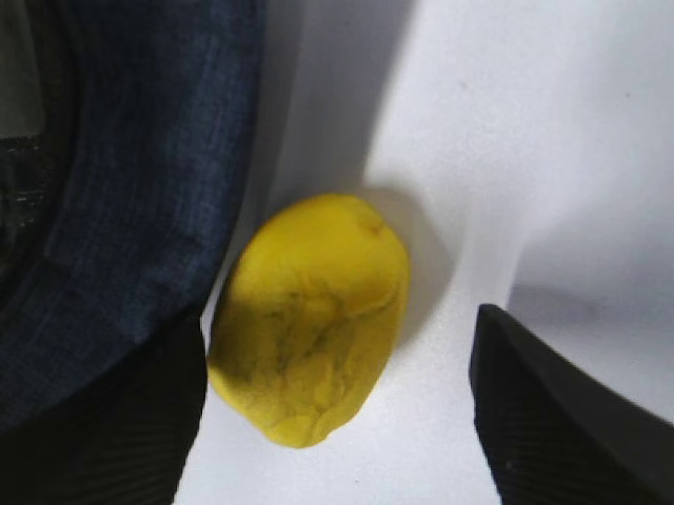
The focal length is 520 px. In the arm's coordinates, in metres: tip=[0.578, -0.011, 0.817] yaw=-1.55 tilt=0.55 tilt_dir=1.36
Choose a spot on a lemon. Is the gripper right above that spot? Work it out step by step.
Lemon: at (310, 312)
Going straight down, the gripper lands at: (334, 341)
Gap right in the image ≈ -0.006 m
Gap up in the image ≈ 0.007 m
Image right, in the arm's axes = (cos(yaw), sin(yaw)) = (cos(-1.55), sin(-1.55)) = (0.021, -1.000)
Image up, in the arm's axes = (-sin(yaw), cos(yaw)) = (1.000, 0.021)
Move = gap right × image right + gap up × image up = -0.006 × (0.021, -1.000) + 0.007 × (1.000, 0.021) = (0.007, 0.006) m
Goal = tip + move = (0.578, -0.011) + (0.007, 0.006) = (0.585, -0.005) m
Distance to move = √(0.007² + 0.006²) = 0.009 m
Lined up (within 0.02 m)? 0.009 < 0.02, so yes
